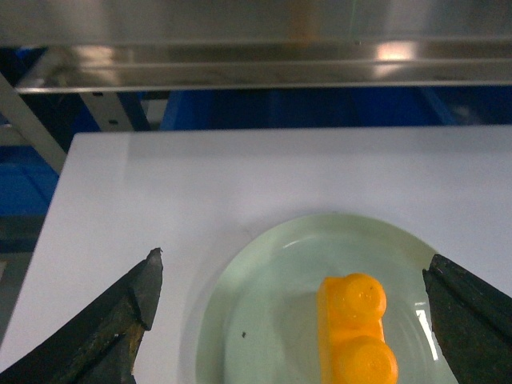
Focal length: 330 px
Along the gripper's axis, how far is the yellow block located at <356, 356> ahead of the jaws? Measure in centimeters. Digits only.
2.1
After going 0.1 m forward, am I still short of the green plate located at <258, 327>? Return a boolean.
false
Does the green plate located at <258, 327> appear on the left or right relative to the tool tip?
left
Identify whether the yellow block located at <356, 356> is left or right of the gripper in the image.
right
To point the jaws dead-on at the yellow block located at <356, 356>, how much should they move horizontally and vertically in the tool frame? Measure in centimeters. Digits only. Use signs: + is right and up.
[3.6, -7.6]
